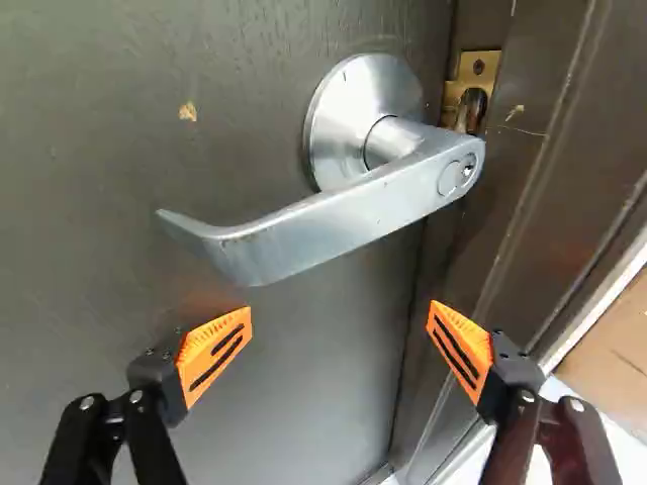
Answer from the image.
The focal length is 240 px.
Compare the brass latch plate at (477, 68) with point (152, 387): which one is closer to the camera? Point (152, 387).
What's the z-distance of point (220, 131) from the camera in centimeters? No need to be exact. 11 cm.
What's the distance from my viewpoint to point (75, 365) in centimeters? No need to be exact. 13 cm.
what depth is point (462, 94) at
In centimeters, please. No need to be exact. 15 cm.
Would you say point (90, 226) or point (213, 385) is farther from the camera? Point (213, 385).
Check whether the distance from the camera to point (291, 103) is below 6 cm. No.
